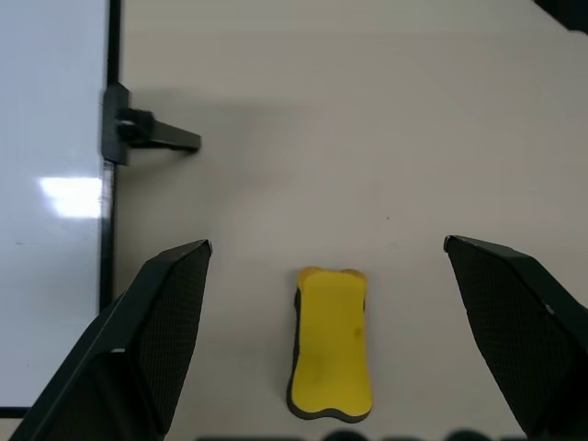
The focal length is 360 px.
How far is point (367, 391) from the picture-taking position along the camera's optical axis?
179 mm

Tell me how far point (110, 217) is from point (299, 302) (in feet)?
0.337

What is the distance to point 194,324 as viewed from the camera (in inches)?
3.46

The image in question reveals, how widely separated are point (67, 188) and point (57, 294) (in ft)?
0.154

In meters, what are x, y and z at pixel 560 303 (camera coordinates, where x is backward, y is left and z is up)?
(-0.065, -0.050, -0.015)

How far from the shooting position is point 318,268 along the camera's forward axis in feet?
0.655

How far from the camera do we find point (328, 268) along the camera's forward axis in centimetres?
22.4

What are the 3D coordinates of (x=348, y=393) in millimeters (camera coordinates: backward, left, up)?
(-177, -29, -85)

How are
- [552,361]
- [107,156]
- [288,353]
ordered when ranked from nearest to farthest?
[552,361] → [107,156] → [288,353]

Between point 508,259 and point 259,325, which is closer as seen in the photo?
point 508,259

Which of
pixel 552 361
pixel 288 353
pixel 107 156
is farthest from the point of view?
pixel 288 353

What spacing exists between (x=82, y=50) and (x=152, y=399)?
0.165m

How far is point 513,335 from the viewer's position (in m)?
0.073

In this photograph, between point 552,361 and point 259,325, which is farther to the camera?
point 259,325

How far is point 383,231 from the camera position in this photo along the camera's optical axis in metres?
0.233

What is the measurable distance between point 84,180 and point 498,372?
16.8cm

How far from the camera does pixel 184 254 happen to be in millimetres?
83

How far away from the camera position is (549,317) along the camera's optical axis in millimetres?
64

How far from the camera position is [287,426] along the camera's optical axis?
0.587ft

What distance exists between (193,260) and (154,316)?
0.024 m

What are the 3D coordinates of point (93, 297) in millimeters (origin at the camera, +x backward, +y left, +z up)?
(-159, 87, -34)

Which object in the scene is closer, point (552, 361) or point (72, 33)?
point (552, 361)
